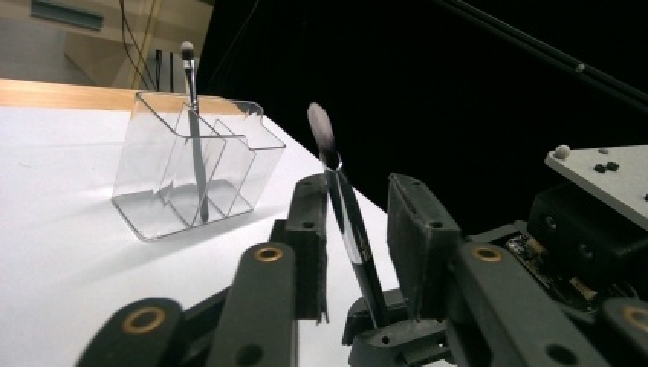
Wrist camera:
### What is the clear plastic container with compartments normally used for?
It is used to keep small items upright and sorted.

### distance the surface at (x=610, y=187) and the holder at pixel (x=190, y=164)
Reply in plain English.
About 24.6 cm.

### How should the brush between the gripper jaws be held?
Gently by the handle, avoiding the bristles.

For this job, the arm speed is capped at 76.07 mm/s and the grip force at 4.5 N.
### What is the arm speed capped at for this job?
76.07 mm/s

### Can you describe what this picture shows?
Dark gripper jaws are around an upright brush, with a clear divided container holding another brush on a white surface behind.

